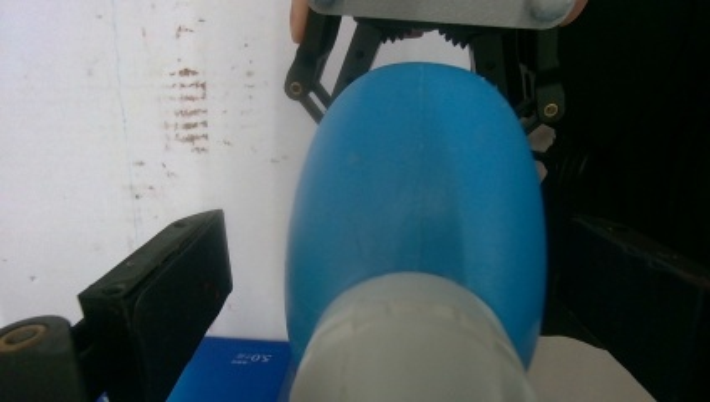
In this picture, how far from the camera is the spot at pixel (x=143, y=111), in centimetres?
about 33.8 cm
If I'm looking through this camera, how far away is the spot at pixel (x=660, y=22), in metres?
about 0.384 m
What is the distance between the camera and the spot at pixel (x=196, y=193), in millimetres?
about 354 mm
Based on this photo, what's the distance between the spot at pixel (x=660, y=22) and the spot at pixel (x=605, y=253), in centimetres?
about 45.6 cm
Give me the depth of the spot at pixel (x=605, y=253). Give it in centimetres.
about 7.8 cm
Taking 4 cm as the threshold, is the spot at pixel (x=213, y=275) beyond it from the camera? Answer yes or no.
yes
